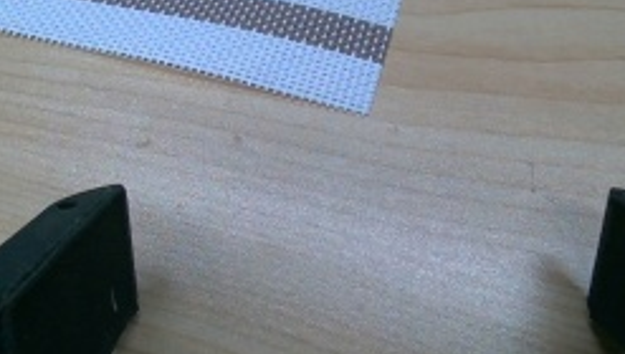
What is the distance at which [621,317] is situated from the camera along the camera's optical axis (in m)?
0.080

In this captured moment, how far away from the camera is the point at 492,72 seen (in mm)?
127

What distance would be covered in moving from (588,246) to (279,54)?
7.8 centimetres

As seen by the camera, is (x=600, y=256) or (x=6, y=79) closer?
(x=600, y=256)

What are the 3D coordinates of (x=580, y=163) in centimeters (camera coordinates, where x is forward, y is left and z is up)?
(11.6, -5.7, 0.3)

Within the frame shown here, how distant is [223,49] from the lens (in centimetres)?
13.0

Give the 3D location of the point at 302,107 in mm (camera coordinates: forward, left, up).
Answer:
(123, 2, 15)

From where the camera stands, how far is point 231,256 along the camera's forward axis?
0.349 ft

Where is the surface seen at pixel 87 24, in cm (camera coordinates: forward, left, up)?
(13.4, 5.5, 3.7)

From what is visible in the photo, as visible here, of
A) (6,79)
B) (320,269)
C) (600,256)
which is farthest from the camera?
(6,79)

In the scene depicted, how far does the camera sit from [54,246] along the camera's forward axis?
0.067 meters

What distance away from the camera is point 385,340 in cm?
9.9

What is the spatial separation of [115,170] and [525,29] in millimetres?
101

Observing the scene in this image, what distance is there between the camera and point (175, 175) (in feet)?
0.376

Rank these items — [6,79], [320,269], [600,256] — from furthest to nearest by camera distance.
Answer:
[6,79] → [320,269] → [600,256]

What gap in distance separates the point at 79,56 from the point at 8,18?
23 mm

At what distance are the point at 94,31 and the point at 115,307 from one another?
3.10 inches

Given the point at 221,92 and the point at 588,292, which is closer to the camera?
the point at 588,292

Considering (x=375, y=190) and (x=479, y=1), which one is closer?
(x=375, y=190)

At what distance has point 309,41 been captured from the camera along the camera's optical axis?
131 millimetres

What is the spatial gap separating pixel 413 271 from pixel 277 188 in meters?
0.032

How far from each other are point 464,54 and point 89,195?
9.0 cm

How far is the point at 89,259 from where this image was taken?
0.074 m
